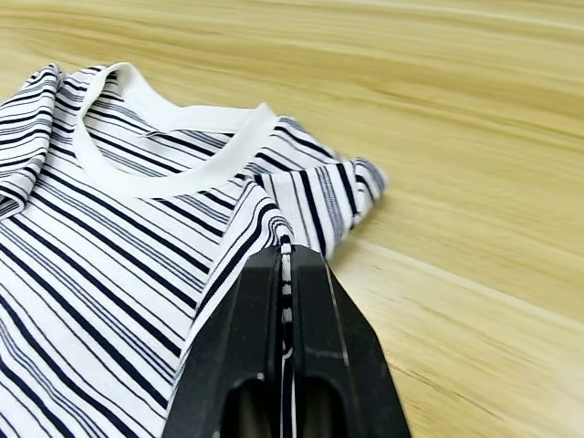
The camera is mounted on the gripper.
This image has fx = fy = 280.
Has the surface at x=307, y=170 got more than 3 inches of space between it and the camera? yep
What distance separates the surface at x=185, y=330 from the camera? about 12.9 centimeters
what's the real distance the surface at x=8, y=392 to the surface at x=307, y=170 about 17.6 centimeters
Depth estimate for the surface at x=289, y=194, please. about 13.9 centimeters
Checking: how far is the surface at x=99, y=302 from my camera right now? about 14.1 centimeters
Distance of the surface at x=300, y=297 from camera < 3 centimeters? nope
